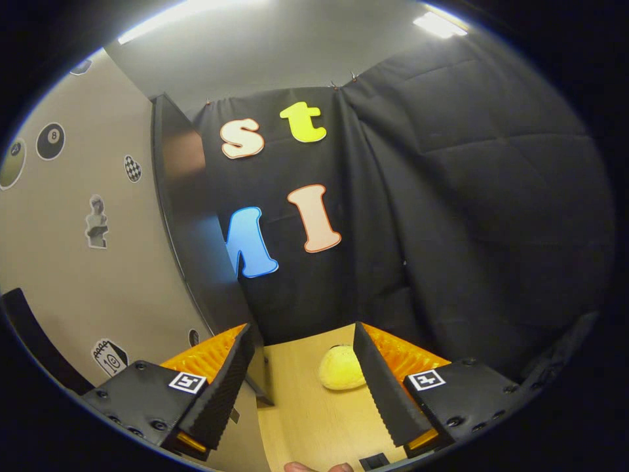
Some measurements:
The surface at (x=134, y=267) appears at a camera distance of 7 in.
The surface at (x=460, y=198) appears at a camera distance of 23 in.
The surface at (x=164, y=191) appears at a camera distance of 11 in.
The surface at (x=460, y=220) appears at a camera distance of 24 in.
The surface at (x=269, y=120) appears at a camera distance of 34 in.
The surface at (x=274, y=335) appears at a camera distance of 33 in.
